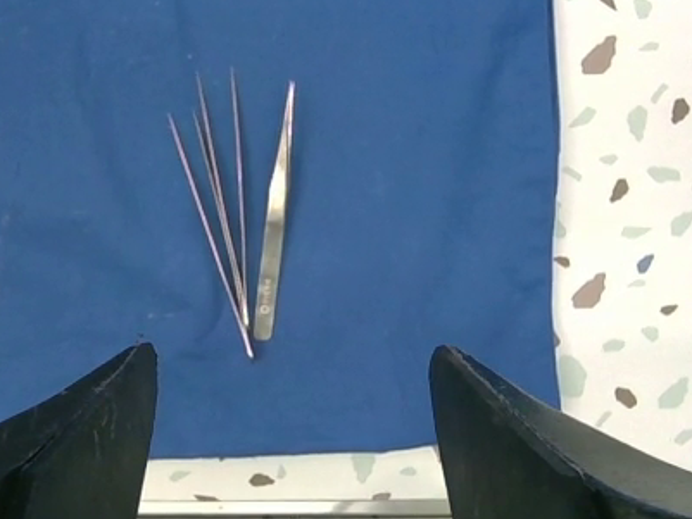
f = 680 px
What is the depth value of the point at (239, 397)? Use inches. 14.1 inches
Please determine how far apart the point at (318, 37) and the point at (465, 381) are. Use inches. 10.2 inches
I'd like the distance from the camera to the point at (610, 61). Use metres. 0.352 metres
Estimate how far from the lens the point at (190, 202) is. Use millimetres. 344 millimetres
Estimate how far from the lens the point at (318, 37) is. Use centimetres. 34.0 centimetres
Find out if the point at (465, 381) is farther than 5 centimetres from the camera yes
